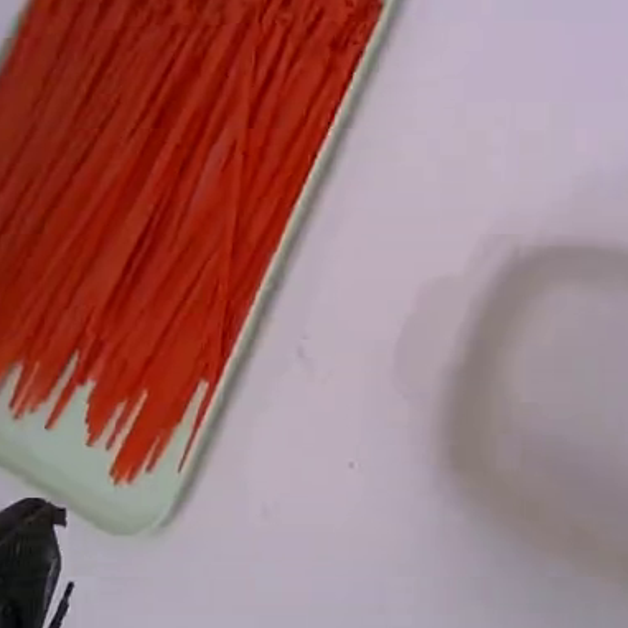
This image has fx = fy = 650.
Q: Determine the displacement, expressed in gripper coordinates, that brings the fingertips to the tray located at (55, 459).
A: Left 0.180m / down 0.175m / forward 0.222m.
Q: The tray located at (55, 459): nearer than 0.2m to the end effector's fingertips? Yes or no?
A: No.
